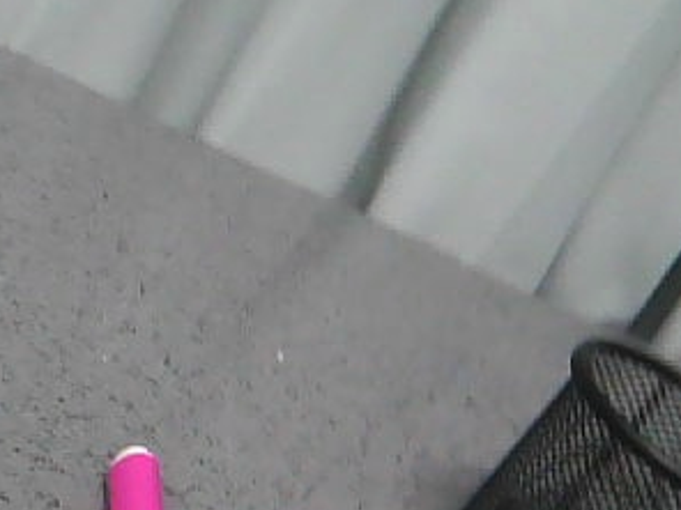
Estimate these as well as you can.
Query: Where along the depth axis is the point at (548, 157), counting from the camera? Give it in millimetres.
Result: Estimated at 661 mm.
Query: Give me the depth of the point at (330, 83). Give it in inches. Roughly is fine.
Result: Looks like 25 in.
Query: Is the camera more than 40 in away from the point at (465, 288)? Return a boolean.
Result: false
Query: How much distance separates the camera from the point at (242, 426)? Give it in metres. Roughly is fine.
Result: 0.42 m or so.
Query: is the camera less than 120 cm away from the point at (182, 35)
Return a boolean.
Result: true
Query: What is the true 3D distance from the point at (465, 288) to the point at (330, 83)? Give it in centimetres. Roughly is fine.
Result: approx 14 cm
